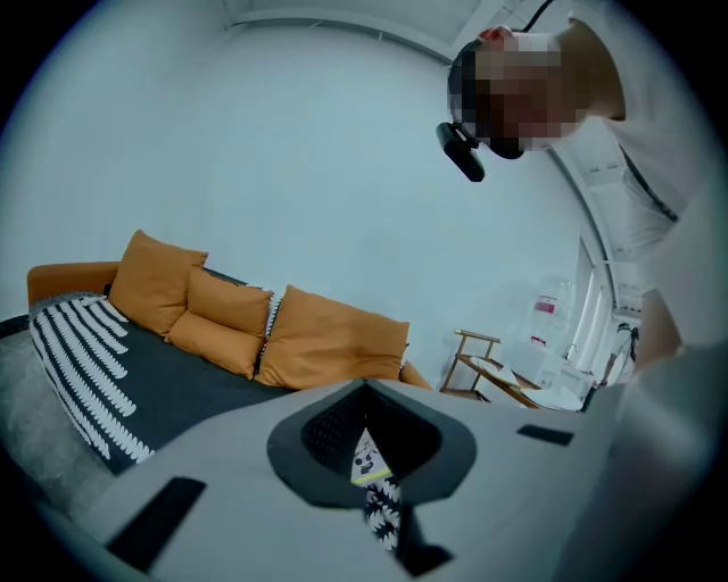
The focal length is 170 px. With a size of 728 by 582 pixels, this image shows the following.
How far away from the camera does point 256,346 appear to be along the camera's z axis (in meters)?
0.562

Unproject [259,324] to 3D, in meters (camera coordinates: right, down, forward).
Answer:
(-0.387, 0.121, 0.575)

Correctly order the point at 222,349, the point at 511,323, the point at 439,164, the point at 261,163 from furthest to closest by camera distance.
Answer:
the point at 511,323 > the point at 439,164 > the point at 261,163 > the point at 222,349

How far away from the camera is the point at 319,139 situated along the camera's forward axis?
0.663m

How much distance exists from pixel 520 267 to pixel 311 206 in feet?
4.568

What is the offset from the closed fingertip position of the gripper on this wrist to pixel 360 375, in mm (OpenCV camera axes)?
(-22, 242, 460)

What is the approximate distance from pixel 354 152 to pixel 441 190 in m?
0.499

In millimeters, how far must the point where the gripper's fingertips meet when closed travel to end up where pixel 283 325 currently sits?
561

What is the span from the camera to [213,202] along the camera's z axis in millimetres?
605

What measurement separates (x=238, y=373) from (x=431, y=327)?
0.905m

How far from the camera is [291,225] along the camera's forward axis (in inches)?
27.63

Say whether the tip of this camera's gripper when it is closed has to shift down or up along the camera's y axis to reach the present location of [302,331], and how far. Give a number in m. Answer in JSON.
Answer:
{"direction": "down", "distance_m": 0.086}

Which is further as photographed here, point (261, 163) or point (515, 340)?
point (515, 340)

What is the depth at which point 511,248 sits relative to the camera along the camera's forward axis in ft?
3.060

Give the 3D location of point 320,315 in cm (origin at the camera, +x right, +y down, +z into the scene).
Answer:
(-16.0, 8.5, 60.9)

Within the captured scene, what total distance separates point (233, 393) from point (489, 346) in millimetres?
1265

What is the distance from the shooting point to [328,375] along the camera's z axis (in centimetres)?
54.7

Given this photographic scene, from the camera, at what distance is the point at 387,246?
793 millimetres

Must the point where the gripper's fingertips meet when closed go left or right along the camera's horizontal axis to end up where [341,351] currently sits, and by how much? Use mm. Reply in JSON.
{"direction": "left", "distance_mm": 87}

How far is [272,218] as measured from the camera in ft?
2.234

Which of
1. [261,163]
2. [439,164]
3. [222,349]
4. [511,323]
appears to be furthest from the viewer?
[511,323]

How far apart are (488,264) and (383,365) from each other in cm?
87.1

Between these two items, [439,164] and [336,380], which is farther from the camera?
[439,164]

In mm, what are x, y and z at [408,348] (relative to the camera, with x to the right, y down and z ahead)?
(241, 305, 884)

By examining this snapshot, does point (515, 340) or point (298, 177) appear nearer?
point (298, 177)

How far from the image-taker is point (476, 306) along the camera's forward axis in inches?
36.48

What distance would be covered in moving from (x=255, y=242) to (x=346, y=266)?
0.431 m
